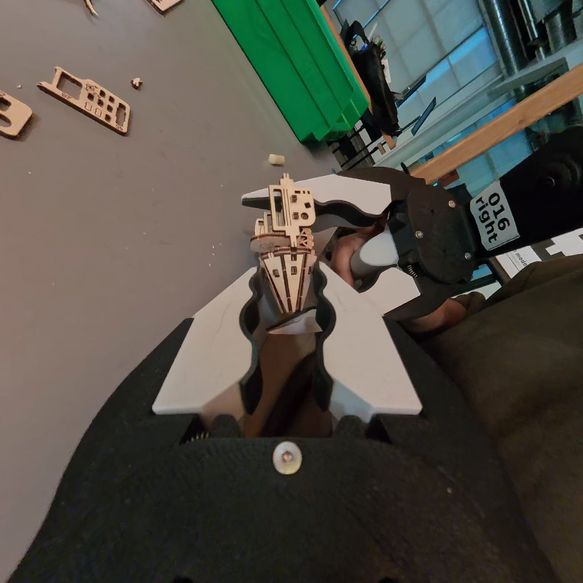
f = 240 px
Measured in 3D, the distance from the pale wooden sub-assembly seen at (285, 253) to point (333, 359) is 3 inches.
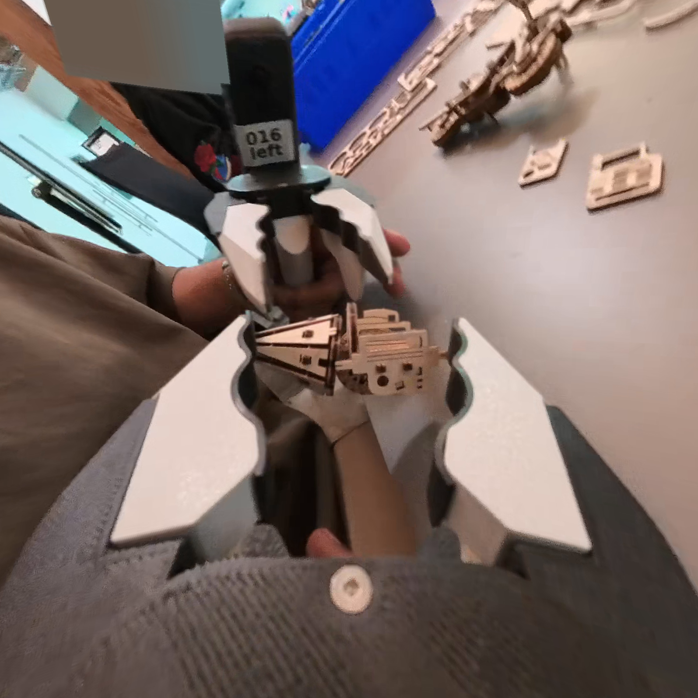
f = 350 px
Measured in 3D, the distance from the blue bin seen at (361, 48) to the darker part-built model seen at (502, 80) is 17 inches.
